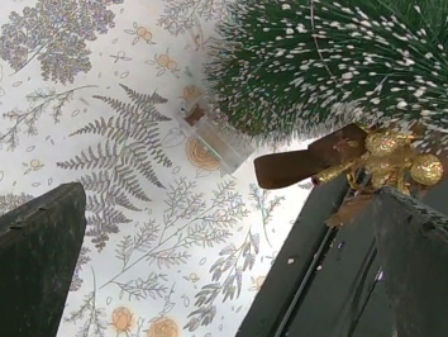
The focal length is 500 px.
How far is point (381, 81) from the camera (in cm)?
15.4
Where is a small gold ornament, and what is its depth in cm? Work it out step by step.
Position in the image: (425, 167)
Edges: (410, 170), (443, 170)
Size in pixels = 443 − 410 = 33 px
Real size ≈ 1.5 cm
Depth = focal length × real size ÷ size in pixels = 500 × 1.5 ÷ 33 = 22.7 cm
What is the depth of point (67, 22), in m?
0.48
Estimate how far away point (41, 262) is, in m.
0.12
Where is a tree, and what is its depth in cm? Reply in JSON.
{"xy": [370, 27], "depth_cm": 15.5}
